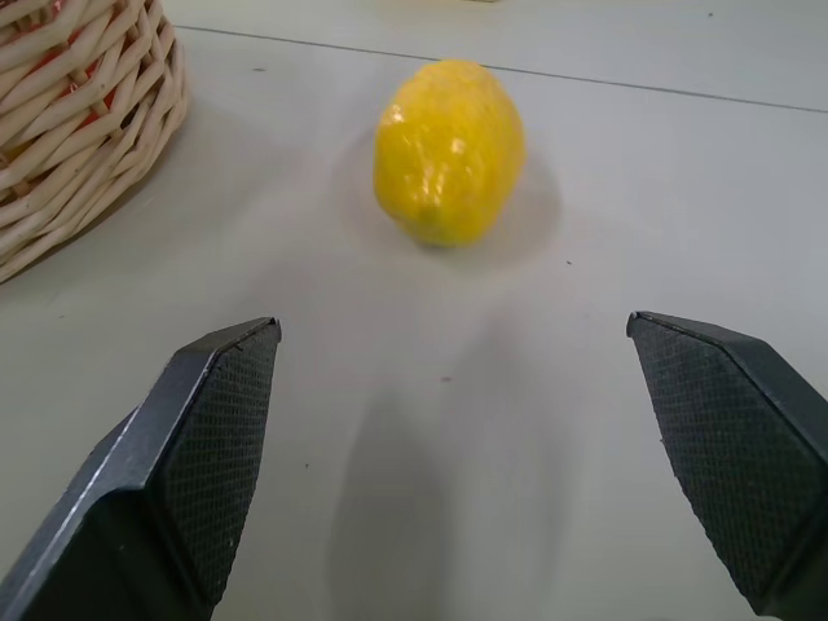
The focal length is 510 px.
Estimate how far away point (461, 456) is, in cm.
12.8
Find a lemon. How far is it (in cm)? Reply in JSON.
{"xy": [449, 152], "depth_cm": 14.8}
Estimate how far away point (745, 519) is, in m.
0.068
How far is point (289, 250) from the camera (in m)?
0.175
